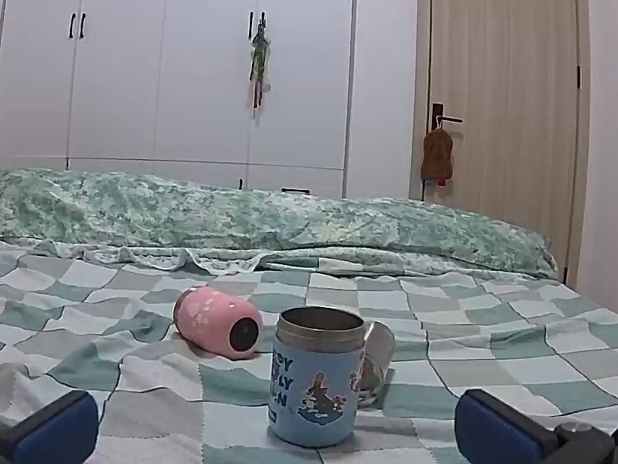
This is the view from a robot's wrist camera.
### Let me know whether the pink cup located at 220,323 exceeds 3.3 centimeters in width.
yes

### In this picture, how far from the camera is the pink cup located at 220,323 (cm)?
Approximately 68.9 centimeters.

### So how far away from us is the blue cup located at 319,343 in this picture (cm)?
45.5 centimeters or so.

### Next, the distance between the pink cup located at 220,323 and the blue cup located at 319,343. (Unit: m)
That's roughly 0.258 meters.

